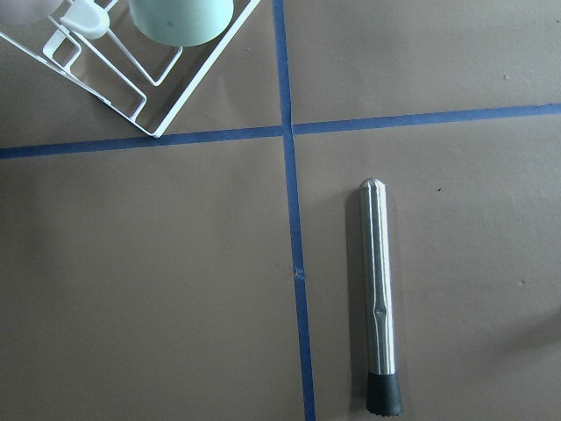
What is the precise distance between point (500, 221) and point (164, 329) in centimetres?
32.7

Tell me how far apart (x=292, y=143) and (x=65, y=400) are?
12.64 inches

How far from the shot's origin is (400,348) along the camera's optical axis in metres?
0.378

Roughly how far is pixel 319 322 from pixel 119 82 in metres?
0.292

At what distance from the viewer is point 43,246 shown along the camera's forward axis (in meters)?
0.382

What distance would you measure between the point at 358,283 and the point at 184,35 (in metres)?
0.253

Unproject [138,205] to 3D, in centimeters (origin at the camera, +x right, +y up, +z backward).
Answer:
(-13.3, 0.7, -38.1)

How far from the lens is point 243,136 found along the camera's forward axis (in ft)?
1.250

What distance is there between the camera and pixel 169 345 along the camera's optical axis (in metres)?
0.380

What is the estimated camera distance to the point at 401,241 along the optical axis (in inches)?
14.91

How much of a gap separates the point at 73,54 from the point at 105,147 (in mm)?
92

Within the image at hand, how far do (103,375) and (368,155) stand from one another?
321mm

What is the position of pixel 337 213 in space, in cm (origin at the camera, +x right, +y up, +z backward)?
(5.3, -0.1, -37.9)

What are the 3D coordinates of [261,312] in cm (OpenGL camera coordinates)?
(-1.8, -9.3, -37.9)

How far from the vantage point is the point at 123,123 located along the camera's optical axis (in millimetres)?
382

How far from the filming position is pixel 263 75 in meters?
0.380

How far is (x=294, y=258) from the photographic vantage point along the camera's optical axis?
0.380 meters

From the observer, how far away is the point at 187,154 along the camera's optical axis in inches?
15.01
